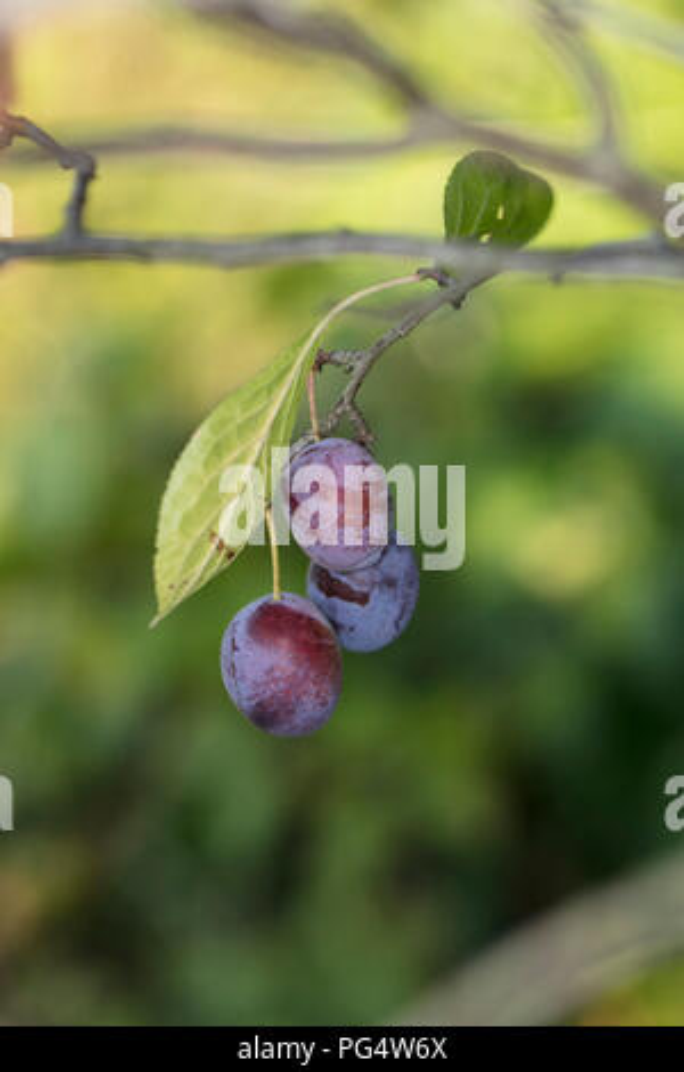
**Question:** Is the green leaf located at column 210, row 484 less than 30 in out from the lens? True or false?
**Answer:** true

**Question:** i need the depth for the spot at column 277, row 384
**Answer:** roughly 19 in

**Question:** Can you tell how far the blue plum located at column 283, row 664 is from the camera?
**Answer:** roughly 19 in

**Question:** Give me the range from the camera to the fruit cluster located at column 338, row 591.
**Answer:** roughly 21 in

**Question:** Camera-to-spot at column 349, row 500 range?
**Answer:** roughly 19 in

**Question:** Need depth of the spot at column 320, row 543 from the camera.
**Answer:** roughly 19 in

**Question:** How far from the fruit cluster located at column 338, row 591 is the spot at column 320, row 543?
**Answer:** roughly 2 in

